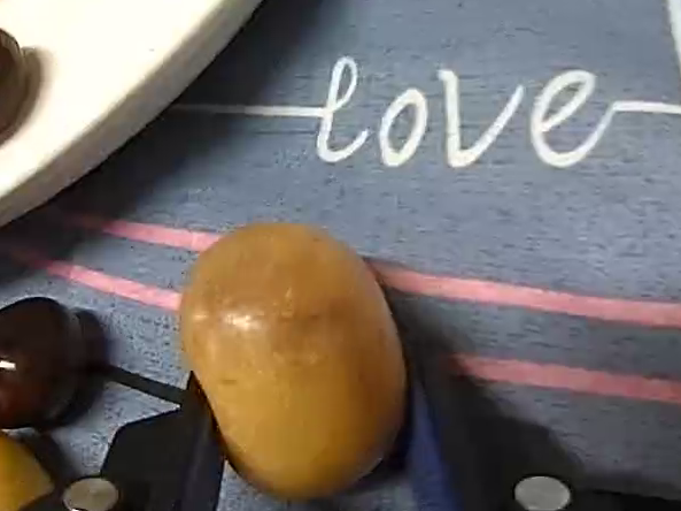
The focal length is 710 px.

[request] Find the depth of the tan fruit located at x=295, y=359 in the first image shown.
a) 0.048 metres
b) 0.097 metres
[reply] b
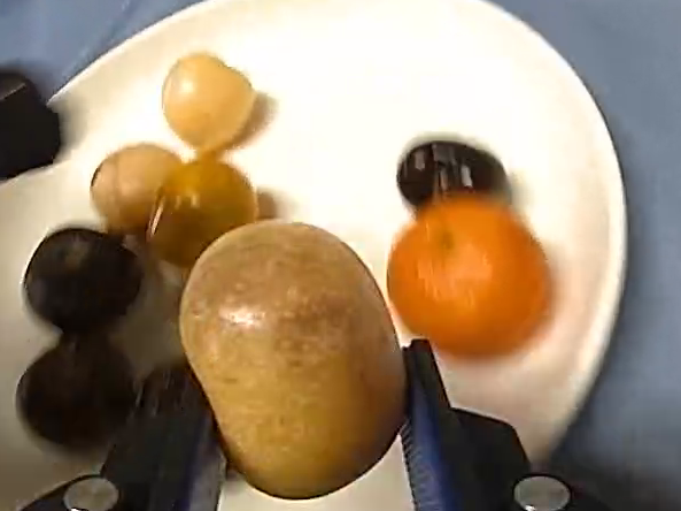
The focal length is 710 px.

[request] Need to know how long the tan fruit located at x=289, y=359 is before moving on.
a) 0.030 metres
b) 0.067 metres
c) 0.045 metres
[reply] c
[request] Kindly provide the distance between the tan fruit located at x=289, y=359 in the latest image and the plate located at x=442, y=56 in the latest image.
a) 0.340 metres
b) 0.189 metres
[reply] b
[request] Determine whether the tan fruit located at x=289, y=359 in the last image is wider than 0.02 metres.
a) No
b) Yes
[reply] b
